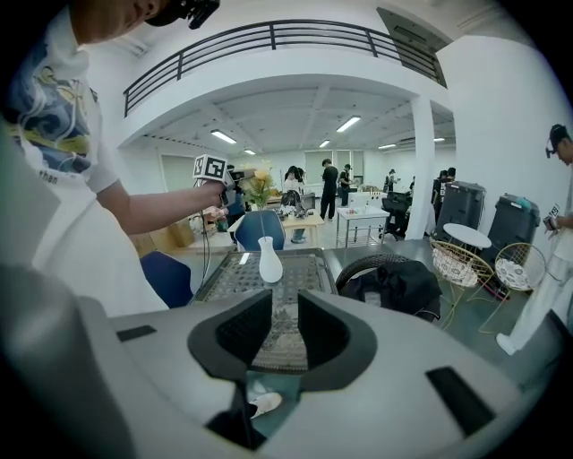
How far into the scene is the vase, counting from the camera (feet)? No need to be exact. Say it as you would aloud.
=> Two feet
